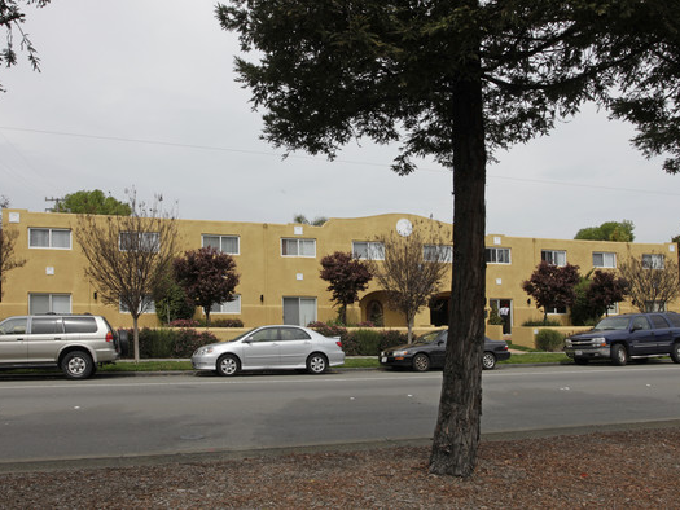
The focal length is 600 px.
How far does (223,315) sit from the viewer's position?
27969 mm

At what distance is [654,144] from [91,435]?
856 cm

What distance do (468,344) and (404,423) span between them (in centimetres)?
408

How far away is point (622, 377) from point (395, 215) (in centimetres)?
1664

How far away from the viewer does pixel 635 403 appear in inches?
461

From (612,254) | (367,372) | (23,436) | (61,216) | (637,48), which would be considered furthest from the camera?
(612,254)

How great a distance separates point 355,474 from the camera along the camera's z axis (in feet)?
17.9

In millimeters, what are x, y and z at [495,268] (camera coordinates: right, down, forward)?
(8689, 763, 34153)

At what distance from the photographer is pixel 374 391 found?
42.9 ft

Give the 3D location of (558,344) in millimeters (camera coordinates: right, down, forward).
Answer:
(9738, 4015, 27306)

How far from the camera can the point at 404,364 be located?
736 inches

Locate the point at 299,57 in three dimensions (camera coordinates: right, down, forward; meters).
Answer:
(-0.38, -1.85, 5.61)

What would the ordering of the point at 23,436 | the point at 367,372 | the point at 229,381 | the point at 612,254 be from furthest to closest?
the point at 612,254
the point at 367,372
the point at 229,381
the point at 23,436

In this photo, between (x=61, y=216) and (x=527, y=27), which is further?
(x=61, y=216)

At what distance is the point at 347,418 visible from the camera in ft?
31.4

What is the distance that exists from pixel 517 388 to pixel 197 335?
38.3 ft

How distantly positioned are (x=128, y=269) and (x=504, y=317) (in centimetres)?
2228

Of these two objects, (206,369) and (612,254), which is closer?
(206,369)

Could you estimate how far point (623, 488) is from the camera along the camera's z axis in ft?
16.9

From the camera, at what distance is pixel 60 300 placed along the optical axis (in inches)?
1032

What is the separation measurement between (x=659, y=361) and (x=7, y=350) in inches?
867

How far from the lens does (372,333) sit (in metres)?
23.6

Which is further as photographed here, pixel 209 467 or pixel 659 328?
pixel 659 328
